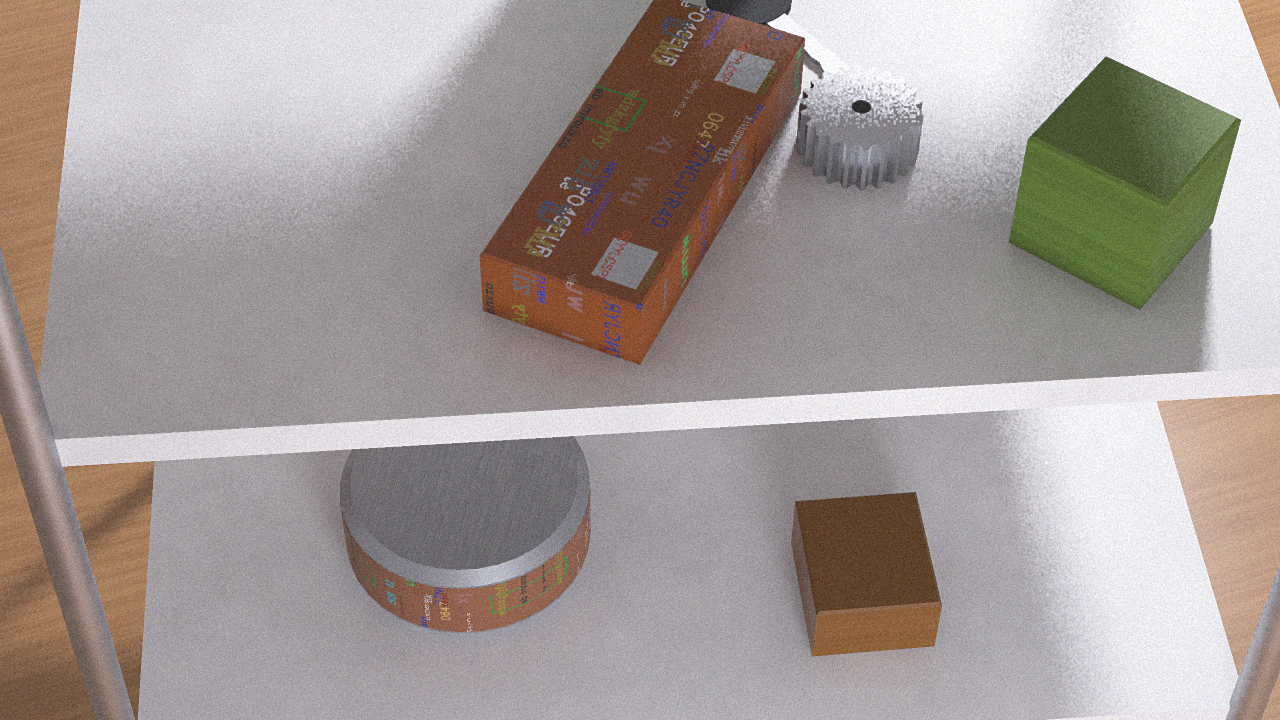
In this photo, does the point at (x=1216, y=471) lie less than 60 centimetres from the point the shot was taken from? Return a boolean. False
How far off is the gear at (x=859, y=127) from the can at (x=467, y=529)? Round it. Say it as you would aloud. Twenty centimetres.
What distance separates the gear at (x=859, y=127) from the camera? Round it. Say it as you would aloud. Sixty-eight centimetres.
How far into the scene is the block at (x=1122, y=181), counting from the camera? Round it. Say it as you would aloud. Sixty-three centimetres.
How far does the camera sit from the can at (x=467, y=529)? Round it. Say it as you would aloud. Seventy-eight centimetres.
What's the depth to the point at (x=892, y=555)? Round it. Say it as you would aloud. Seventy-nine centimetres.
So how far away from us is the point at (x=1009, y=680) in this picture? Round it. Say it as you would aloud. Seventy-nine centimetres.
